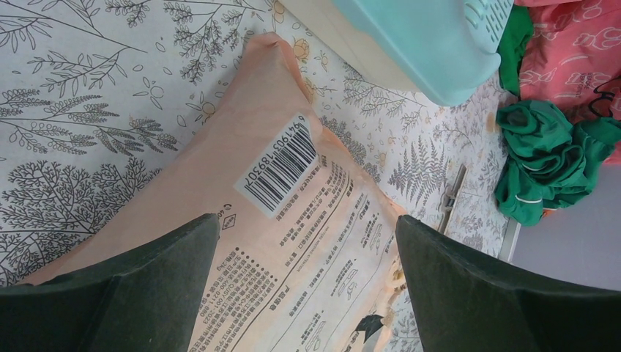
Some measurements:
Q: In this picture, the peach-pink litter bag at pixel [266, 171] is left of the gripper or right?
A: left
Q: if the hand moves 10 centimeters straight ahead, does it still fall short of the peach-pink litter bag
True or false?
A: false
